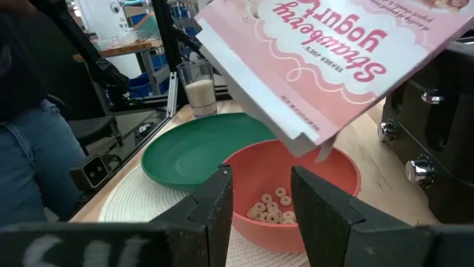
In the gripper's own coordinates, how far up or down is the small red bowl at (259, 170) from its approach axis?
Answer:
Down: 101mm.
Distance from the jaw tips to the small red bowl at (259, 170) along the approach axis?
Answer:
About 187mm.
